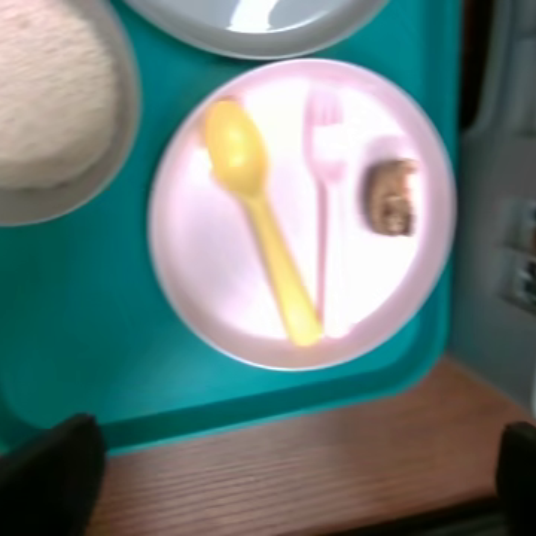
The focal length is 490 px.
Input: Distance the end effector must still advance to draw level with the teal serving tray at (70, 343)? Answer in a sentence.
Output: Ignoring sideways offset, the teal serving tray at (70, 343) is ahead of the fingertips along the approach axis by 16.8 cm.
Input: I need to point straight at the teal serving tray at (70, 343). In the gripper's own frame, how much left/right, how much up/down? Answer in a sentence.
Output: The sideways and vertical offset from the gripper's axis to the teal serving tray at (70, 343) is 13.8 cm left and 9.4 cm down.
